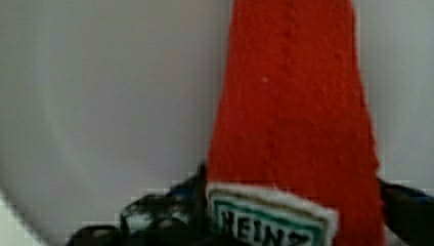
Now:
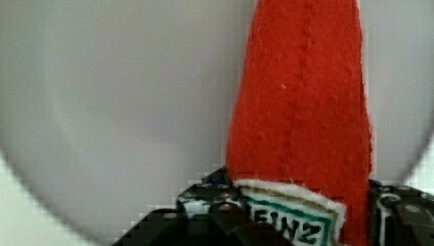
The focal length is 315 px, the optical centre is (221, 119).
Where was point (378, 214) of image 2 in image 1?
on the gripper
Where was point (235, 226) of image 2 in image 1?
on the gripper
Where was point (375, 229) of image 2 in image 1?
on the gripper
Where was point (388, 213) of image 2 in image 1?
on the gripper
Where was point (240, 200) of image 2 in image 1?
on the gripper
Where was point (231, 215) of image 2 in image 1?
on the gripper
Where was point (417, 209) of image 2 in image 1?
on the gripper
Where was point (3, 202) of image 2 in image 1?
out of view
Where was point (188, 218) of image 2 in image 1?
on the gripper
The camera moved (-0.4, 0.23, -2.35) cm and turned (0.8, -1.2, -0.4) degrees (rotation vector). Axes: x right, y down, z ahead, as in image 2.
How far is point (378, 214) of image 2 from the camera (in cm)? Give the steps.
In image 1: it moves with the camera, so can't triangulate
Depth: about 12.5 cm
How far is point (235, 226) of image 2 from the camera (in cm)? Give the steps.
In image 1: it moves with the camera, so can't triangulate
Depth: about 9.5 cm
